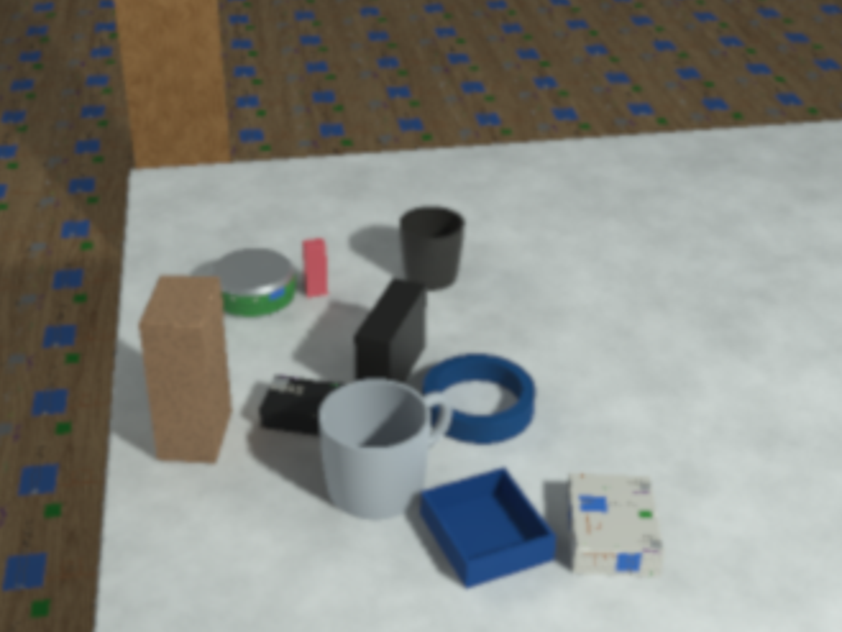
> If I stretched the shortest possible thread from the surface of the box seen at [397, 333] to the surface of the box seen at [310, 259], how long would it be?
101 millimeters
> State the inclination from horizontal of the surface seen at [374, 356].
90 degrees
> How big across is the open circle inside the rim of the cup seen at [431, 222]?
60 millimeters
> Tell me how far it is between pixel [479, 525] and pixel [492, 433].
102 millimeters
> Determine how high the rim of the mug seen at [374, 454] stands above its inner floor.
73 millimeters
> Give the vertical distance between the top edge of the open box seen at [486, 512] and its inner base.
23 millimeters
